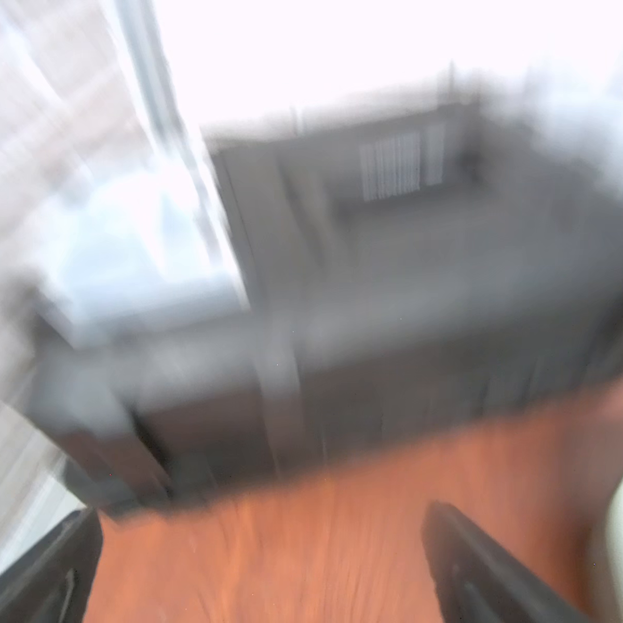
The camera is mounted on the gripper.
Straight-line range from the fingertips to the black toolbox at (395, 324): 93 mm.
